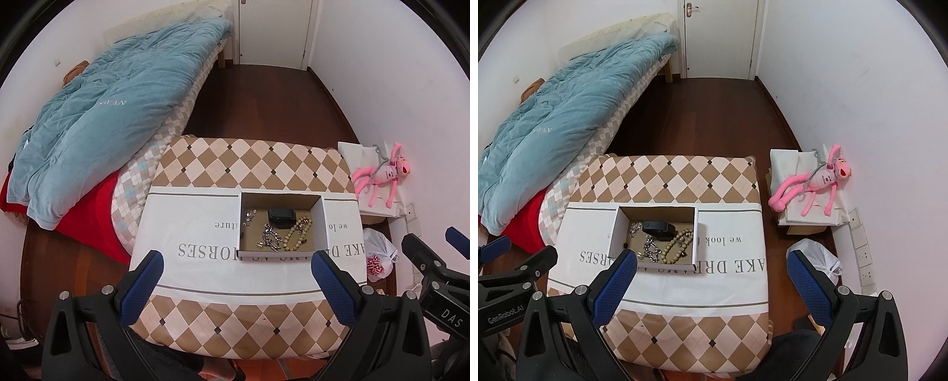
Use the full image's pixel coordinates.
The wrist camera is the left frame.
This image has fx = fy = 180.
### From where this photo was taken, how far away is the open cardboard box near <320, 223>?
The open cardboard box near <320, 223> sits about 34.8 cm away.

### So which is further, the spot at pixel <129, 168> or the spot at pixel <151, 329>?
Looks like the spot at pixel <129, 168>.

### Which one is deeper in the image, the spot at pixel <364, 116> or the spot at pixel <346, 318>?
The spot at pixel <364, 116> sits farther back.

